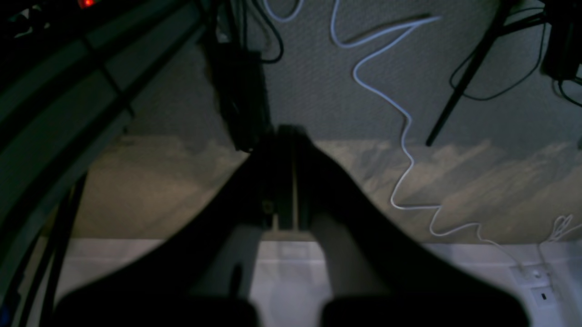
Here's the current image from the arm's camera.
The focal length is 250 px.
How far into the scene is the spot at 470,99, counting from the camera? (Unit: cm)
54.7 centimeters

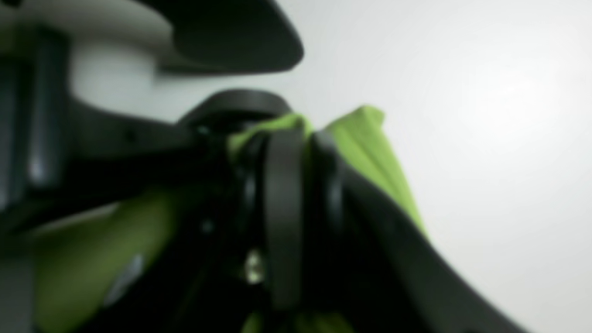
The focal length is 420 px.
How far into the scene is the spot at 415,0, counting from the camera? (Unit: cm)
15.1 centimeters

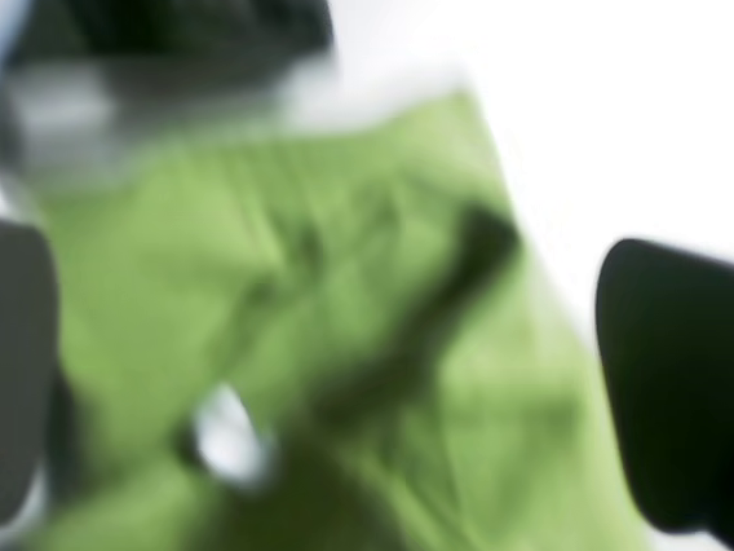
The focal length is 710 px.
How far into the scene is the spot at 321,226, counting from the camera? (Unit: cm)
20.4 centimeters

